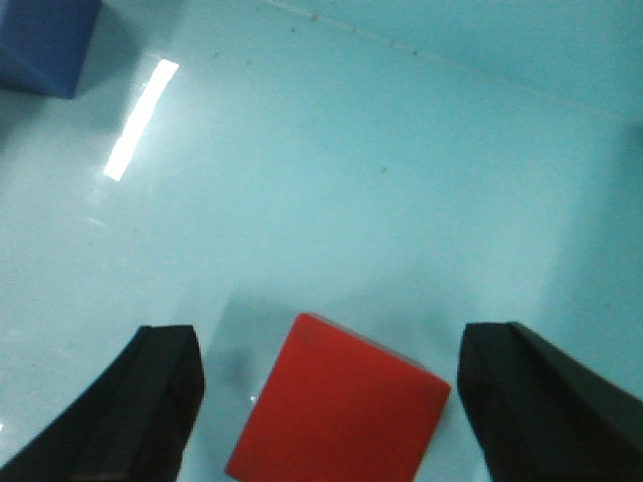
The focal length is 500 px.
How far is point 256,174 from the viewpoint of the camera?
0.523 feet

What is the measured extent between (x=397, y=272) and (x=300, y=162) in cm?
4.7

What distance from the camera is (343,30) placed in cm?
16.1

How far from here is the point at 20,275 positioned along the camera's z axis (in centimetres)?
15.2

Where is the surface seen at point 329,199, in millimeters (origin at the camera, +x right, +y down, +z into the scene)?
(2, -8, 157)

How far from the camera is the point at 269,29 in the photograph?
163 millimetres

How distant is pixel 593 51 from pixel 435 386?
0.317 ft

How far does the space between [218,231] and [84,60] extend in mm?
69

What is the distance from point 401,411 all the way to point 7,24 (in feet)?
0.416

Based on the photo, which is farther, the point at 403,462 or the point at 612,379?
the point at 612,379

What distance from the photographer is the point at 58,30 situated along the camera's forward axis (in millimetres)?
139

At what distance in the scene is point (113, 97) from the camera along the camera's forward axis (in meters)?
0.159

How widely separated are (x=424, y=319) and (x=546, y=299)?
3.8 cm

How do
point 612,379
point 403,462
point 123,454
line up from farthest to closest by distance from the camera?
point 612,379
point 403,462
point 123,454

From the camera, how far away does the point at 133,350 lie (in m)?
0.100

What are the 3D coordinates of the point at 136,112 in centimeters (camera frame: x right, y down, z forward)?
(-6.0, -3.6, 16.1)

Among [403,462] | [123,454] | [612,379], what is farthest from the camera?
[612,379]

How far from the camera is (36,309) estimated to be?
150mm

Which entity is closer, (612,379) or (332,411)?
(332,411)

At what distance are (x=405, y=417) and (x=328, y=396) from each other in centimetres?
1.8

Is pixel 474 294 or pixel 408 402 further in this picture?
pixel 474 294

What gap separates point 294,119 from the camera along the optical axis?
6.34 inches

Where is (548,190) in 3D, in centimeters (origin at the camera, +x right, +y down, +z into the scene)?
(7.0, -1.0, 15.5)
